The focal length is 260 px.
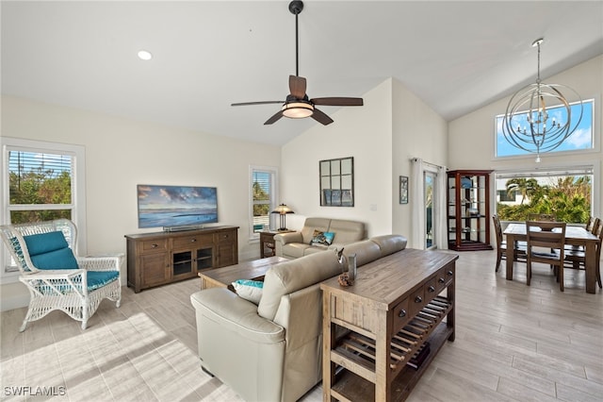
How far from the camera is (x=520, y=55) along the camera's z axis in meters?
4.36

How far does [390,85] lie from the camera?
4.33 m

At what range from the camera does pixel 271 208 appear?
6.33 m

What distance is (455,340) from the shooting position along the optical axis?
2504mm

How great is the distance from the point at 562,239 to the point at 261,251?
495cm

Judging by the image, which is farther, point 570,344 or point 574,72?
point 574,72

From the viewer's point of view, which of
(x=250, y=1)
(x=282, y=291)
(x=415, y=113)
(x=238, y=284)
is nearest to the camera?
(x=282, y=291)

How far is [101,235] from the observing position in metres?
3.92

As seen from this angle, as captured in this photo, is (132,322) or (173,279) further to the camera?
(173,279)

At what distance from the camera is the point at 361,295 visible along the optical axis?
1.52 metres

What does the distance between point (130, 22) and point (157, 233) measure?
114 inches

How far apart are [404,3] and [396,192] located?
2658 millimetres

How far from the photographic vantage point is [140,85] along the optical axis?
348 centimetres

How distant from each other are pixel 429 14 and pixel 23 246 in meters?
5.09

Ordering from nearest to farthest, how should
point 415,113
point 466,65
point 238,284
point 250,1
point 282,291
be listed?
point 282,291
point 238,284
point 250,1
point 466,65
point 415,113

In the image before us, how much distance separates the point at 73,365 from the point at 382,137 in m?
4.75

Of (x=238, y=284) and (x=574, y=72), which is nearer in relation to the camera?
(x=238, y=284)

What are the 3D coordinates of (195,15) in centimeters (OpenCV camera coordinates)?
(-104, -182, 258)

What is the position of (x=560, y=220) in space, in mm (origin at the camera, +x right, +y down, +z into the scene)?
(5771, 431, 5855)

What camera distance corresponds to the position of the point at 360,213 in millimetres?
4926

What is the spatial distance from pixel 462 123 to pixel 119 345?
26.9ft

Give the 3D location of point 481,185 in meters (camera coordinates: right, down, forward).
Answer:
(4.52, -0.39, 6.57)

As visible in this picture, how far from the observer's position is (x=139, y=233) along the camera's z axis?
4.25 meters
